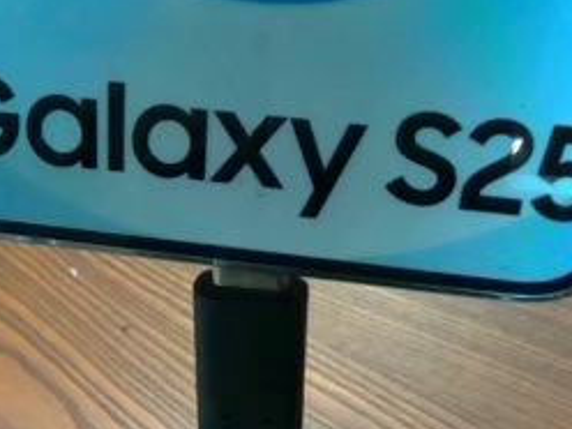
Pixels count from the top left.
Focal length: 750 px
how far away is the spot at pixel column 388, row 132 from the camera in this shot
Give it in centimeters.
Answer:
Roughly 6.8 cm.
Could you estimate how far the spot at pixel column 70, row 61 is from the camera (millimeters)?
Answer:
Maybe 69 mm.
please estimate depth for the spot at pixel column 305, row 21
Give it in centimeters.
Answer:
That's 6.6 cm.
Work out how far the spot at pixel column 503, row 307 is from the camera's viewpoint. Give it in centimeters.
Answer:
About 34.8 cm from the camera.
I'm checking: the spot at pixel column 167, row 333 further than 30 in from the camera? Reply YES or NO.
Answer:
NO
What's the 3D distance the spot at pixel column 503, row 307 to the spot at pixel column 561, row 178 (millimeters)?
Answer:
approx 293 mm
